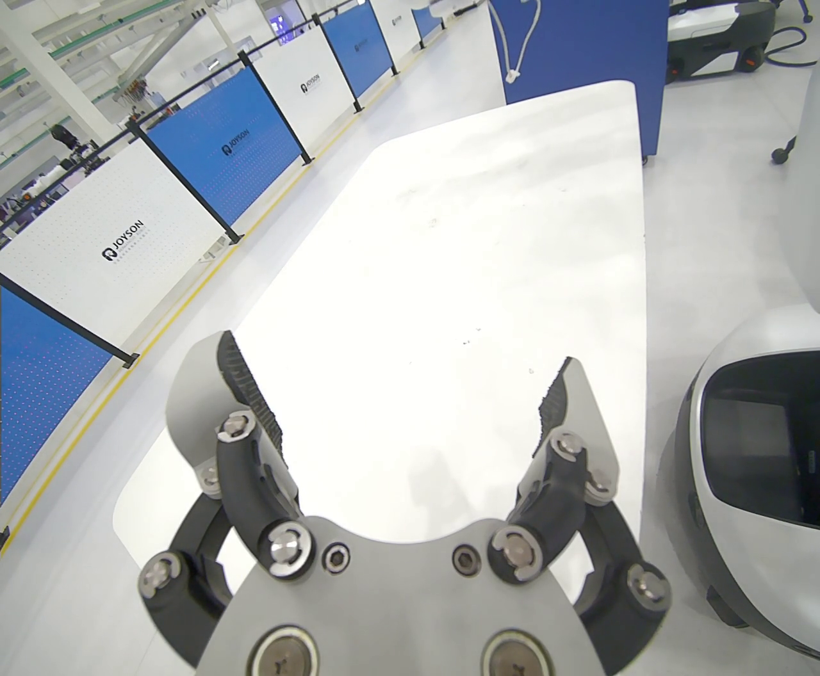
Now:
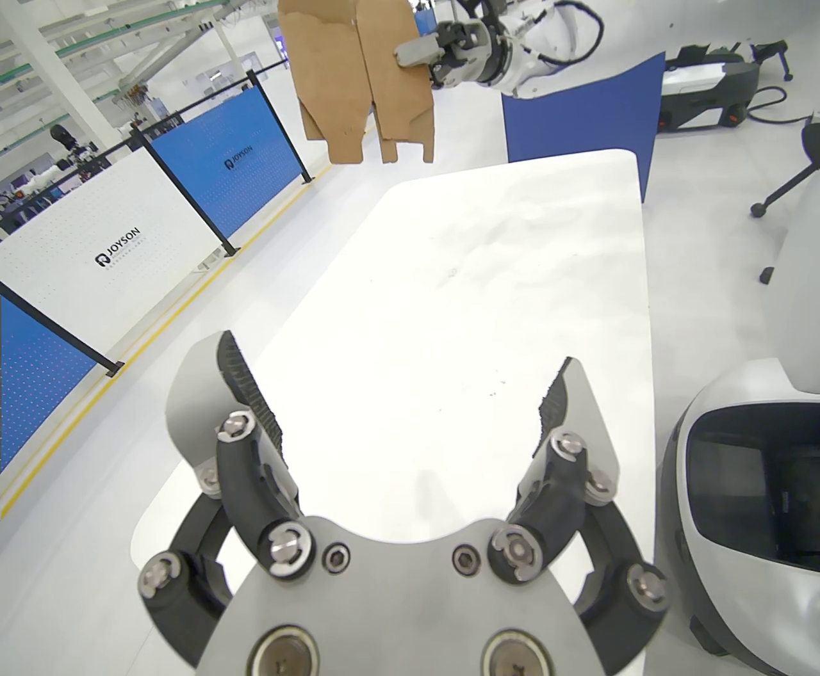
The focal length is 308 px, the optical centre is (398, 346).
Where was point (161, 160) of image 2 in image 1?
[159, 151]
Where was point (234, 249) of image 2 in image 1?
[238, 237]
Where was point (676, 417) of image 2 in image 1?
[689, 377]
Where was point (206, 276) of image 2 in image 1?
[212, 265]
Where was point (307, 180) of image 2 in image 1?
[307, 161]
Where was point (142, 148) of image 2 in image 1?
[139, 140]
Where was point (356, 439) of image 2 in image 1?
[324, 398]
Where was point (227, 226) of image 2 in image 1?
[230, 214]
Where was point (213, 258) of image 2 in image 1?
[218, 246]
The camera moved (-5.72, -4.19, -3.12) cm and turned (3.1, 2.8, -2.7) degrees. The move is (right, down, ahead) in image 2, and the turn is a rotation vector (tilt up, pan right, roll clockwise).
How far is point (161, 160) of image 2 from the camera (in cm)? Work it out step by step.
In image 1: (159, 151)
Lens distortion: too large to triangulate
Estimated depth ≈ 241.7 cm
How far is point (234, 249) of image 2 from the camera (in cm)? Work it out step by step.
In image 1: (238, 237)
Lens distortion: small
Without the rotation = (238, 237) rotated by (-3.1, -2.8, 2.7) degrees = (227, 245)
Disparity in x = 227 - 234 = -7 px, too small to triangulate
Estimated depth ≈ 304.4 cm
